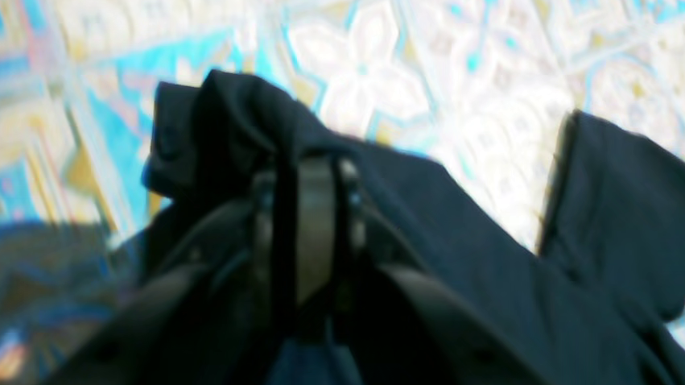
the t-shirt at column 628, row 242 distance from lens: 10 inches.
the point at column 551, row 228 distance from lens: 10 inches.
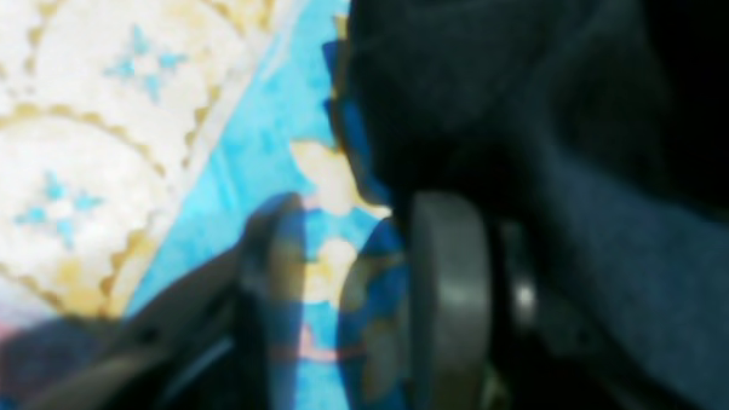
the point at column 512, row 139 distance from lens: 4 inches.
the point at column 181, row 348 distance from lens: 3 inches.
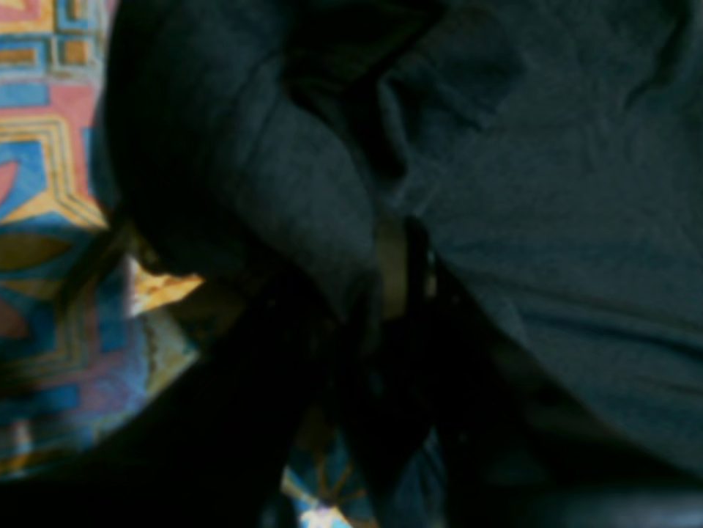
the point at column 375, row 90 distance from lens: 5 inches.
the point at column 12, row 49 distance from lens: 4 inches.
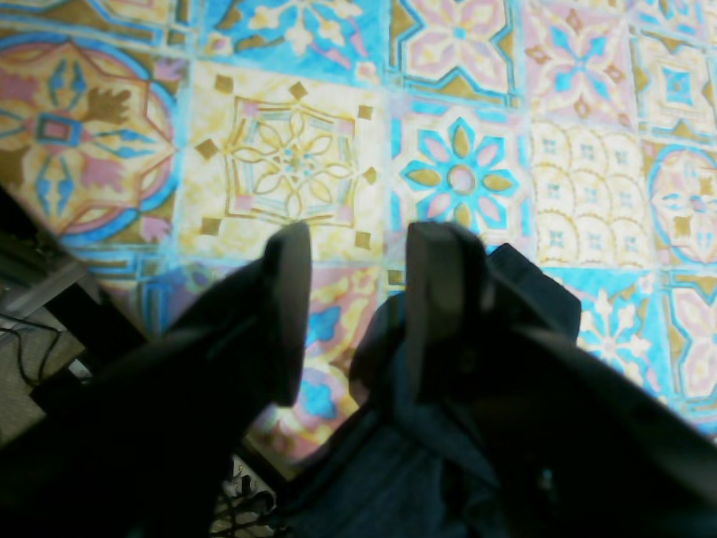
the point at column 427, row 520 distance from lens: 7 inches.
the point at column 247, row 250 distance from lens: 7 inches.
